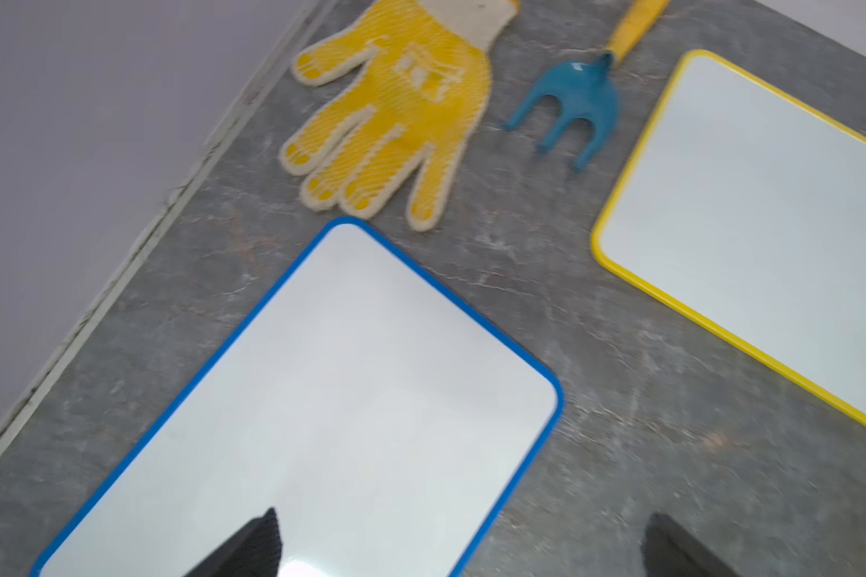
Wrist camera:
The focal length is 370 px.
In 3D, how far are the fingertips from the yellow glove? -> 0.294 m
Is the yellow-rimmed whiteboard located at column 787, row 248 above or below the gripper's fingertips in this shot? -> above
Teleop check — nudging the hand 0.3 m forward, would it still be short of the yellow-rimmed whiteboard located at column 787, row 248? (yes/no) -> no
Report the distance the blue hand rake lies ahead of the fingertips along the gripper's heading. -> 0.278 m
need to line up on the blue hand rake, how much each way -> right 0.102 m, up 0.098 m
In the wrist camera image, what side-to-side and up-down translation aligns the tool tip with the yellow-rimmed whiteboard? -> right 0.264 m, up 0.008 m
